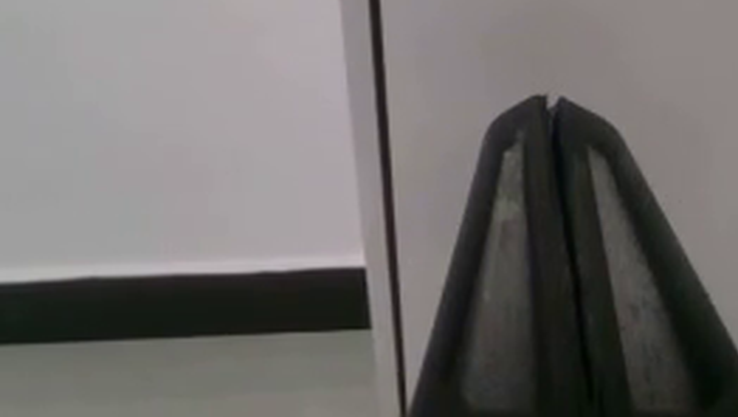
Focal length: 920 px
Seen from the camera, of the surface at [468, 88] and the surface at [46, 249] the further one is the surface at [46, 249].
Between the surface at [429, 226] and the surface at [305, 49], the one closer to the camera is the surface at [429, 226].
From the lens, the surface at [85, 263] is about 74.5 centimeters away.
The image puts the surface at [449, 97] at a depth of 29.4 centimeters.
The estimated depth of the surface at [77, 249] from the camera is 73.5 centimeters.
